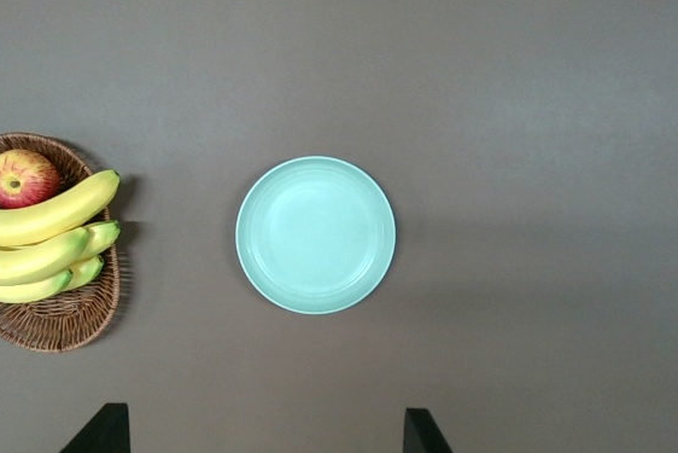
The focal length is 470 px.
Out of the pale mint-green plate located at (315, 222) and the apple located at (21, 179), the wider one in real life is the pale mint-green plate.
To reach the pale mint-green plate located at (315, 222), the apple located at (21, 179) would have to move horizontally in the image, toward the right.
